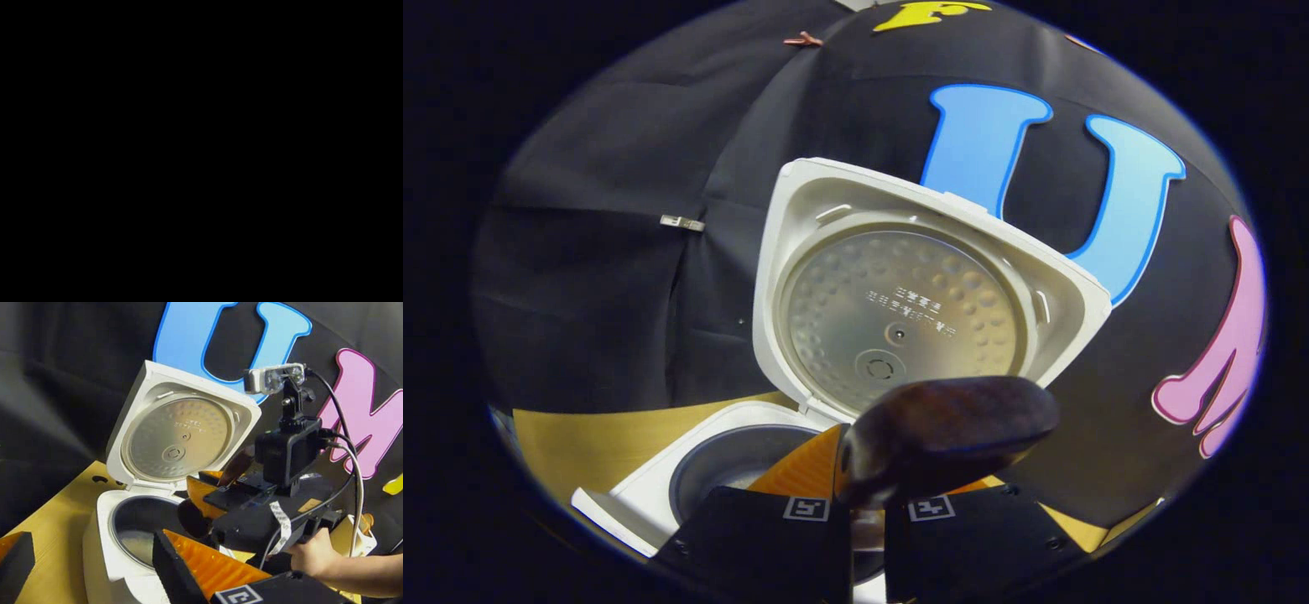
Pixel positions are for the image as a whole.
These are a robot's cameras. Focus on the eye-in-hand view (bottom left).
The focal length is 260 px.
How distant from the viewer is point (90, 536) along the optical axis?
377 mm

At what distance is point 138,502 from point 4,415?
0.45 metres

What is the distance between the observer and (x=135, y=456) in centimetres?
43.4

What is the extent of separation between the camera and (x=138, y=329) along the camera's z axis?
492 mm

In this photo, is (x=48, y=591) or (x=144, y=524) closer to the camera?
(x=48, y=591)

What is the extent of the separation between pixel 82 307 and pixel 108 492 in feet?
1.53

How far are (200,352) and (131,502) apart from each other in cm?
37.5

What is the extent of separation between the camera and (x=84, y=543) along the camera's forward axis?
1.301 ft

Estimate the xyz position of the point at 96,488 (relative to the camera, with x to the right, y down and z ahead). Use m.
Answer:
(-0.275, 0.115, 0.650)

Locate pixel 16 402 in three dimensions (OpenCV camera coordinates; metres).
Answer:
(-0.467, -0.145, 0.527)

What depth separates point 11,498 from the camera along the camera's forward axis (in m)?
0.66

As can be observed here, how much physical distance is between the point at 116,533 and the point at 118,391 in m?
0.38

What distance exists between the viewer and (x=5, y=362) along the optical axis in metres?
0.46

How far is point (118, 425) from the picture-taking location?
38.1 centimetres

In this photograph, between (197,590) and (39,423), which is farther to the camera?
(39,423)

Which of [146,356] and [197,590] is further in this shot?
[146,356]

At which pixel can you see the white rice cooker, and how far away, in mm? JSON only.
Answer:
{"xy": [137, 543], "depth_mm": 488}

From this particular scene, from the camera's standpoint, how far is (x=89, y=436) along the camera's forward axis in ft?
2.21
